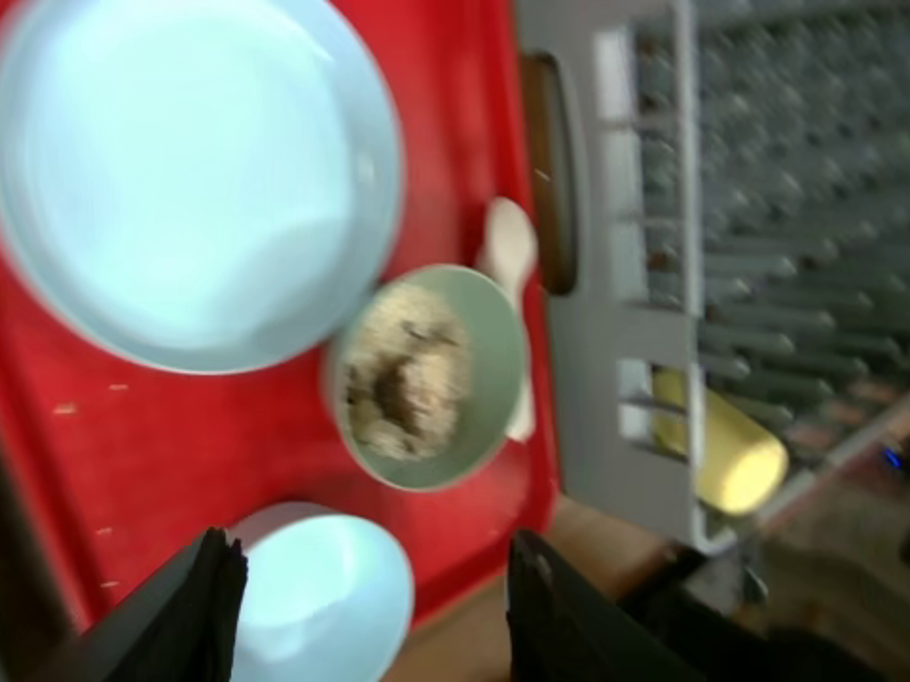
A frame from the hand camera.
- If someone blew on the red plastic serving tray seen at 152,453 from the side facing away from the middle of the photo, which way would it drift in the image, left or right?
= right
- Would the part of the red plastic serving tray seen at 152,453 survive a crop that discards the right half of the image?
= yes
